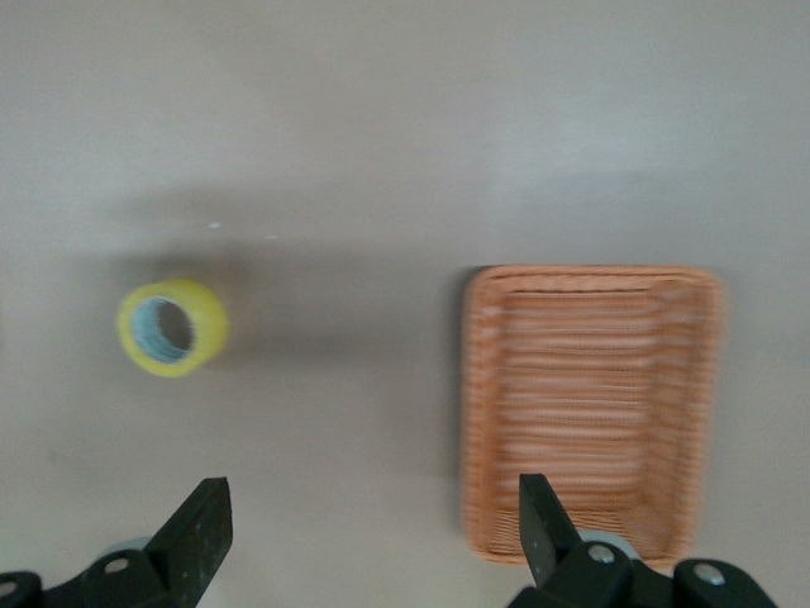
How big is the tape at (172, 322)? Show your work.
Actual size ≈ 12.1 cm
Edge pixels: (120, 341), (227, 315)
Apparent size = √((227 − 120)² + (341 − 315)²) = 110 px
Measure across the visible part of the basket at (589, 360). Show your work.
Actual size ≈ 24.7 cm
Edge pixels: (465, 409), (708, 420)
Apparent size = √((708 − 465)² + (420 − 409)²) = 243 px
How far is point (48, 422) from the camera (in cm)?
65.7
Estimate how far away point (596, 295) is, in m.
0.537
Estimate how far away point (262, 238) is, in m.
0.573
